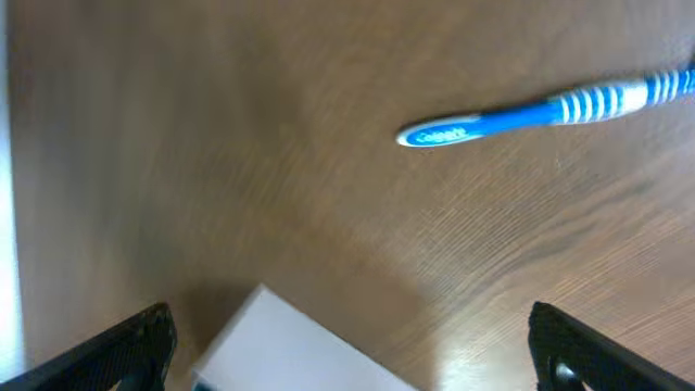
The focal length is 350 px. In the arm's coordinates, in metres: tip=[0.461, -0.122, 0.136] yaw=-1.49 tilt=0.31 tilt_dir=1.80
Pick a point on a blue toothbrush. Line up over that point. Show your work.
Blue toothbrush: pixel (548, 106)
Going straight down, the gripper lands at: (416, 150)
Error right in the image ≈ 0.065 m
Error up in the image ≈ 0.034 m
Image right, in the arm's axes = (cos(yaw), sin(yaw)) = (cos(-1.49), sin(-1.49)) = (0.081, -0.997)
Image up, in the arm's axes = (-sin(yaw), cos(yaw)) = (0.997, 0.081)
Move = error right × image right + error up × image up = 0.065 × (0.081, -0.997) + 0.034 × (0.997, 0.081) = (0.039, -0.062) m
Goal = tip + move = (0.461, -0.122) + (0.039, -0.062) = (0.500, -0.184) m
Length of the move = √(0.039² + (-0.062)²) = 0.073 m
Lined up to begin with (within 0.02 m)? 0.073 ≥ 0.02, so no
